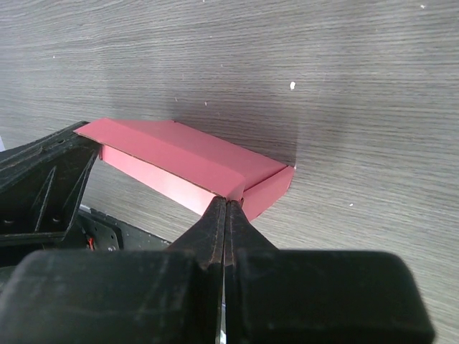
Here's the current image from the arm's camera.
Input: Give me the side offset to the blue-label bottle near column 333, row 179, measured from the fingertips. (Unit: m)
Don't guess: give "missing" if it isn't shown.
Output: missing
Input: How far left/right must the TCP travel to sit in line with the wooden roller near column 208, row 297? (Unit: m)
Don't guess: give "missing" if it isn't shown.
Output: missing
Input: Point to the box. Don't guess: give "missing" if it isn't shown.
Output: column 179, row 154
